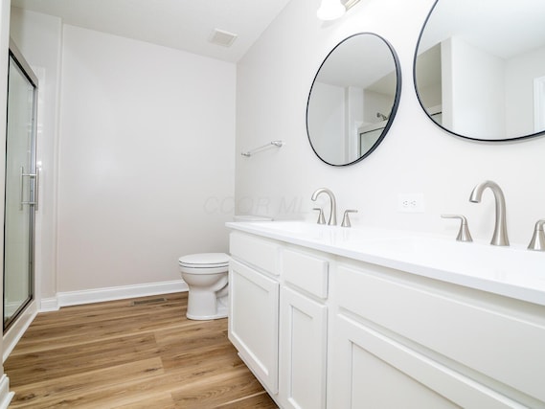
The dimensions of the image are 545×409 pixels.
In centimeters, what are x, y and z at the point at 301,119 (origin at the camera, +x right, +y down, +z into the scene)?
(21, -62, 201)

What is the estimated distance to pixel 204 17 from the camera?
2.33m

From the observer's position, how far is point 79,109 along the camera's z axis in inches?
96.6

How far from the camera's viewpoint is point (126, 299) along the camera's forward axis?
260 centimetres

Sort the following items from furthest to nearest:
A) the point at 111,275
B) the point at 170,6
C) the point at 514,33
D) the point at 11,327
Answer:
the point at 111,275 → the point at 170,6 → the point at 11,327 → the point at 514,33

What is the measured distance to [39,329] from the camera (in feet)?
6.47

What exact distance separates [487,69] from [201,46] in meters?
2.57

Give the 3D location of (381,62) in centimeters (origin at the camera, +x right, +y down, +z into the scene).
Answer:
(55, -72, 141)

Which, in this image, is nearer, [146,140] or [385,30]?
[385,30]

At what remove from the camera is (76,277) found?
8.07 feet

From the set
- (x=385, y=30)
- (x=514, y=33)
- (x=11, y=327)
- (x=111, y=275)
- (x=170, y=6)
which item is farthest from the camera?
(x=111, y=275)

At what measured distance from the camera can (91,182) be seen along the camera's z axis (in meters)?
2.51

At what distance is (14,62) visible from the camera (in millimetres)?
1759

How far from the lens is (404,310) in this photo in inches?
26.1

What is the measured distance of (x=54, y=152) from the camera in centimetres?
232

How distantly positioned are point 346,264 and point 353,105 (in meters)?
1.09

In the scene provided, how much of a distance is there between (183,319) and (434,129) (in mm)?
2131

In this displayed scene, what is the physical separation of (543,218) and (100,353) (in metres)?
2.25

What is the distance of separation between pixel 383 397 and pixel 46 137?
2932mm

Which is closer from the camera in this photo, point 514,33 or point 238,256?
point 514,33

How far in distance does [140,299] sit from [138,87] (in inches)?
81.8

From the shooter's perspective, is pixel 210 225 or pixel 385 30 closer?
pixel 385 30

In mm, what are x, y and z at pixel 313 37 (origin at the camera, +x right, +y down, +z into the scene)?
(278, -1138, 1886)
